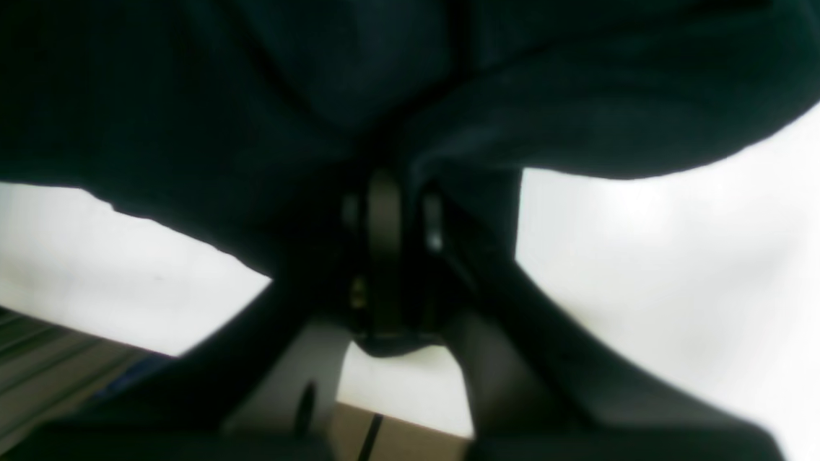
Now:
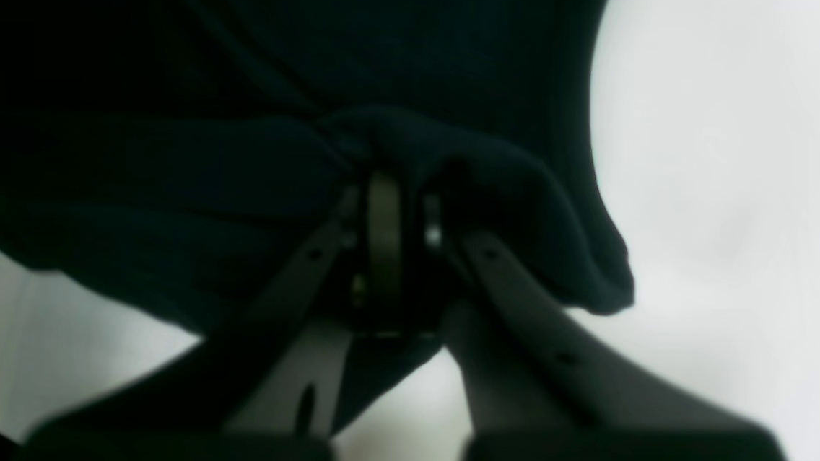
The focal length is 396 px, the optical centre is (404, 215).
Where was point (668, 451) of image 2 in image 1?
on the gripper
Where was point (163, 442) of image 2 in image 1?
on the gripper
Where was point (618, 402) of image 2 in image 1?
on the gripper
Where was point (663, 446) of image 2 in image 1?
on the gripper
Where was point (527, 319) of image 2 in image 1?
on the gripper
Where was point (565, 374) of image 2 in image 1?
on the gripper
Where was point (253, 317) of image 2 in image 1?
on the gripper
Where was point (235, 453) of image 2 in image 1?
on the gripper
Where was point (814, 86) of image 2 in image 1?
out of view
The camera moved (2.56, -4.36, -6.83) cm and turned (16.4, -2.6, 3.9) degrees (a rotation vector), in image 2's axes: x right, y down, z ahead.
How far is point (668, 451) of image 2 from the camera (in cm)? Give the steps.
Match in image 1: it moves with the camera, so can't triangulate
Depth ~ 3.6 cm
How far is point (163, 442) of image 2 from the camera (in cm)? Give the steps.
Match in image 1: it moves with the camera, so can't triangulate
Depth ~ 3.6 cm
